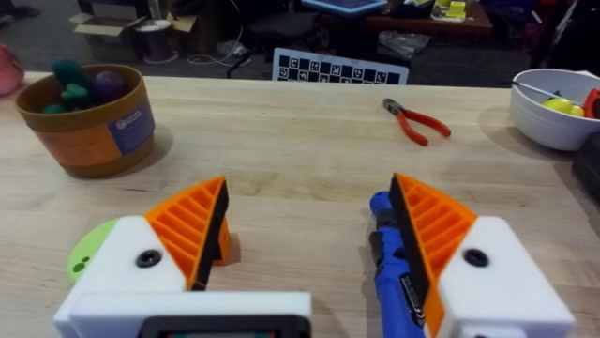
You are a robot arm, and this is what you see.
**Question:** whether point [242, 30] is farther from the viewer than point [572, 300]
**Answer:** Yes.

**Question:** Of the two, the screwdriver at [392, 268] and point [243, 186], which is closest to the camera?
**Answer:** The screwdriver at [392, 268].

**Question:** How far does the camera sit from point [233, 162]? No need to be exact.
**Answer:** 46cm.

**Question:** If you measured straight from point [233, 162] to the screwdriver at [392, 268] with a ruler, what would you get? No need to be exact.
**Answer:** 26cm.

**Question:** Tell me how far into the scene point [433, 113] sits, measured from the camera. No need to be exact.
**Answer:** 56cm.

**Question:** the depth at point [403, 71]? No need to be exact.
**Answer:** 146cm.

